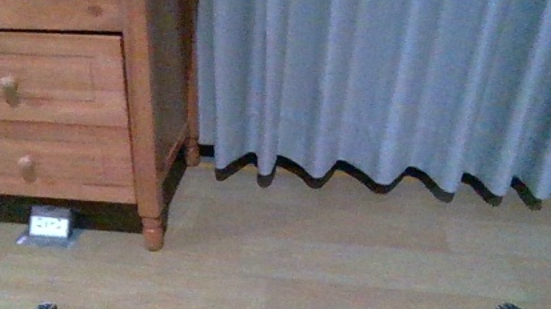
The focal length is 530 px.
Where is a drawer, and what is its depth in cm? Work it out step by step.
Location: (50, 77)
Endpoints: (9, 118), (12, 32)
Size in the image = sqrt((12 - 9)^2 + (118 - 32)^2) = 86 px
True size: about 13.4 cm
Distance = focal length * true size / size in the image = 530 * 13.4 / 86 = 82.6 cm
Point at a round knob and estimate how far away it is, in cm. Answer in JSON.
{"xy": [26, 164], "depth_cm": 87.0}
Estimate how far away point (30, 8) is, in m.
0.755
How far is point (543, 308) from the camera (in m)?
0.877
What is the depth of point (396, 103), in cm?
102.7
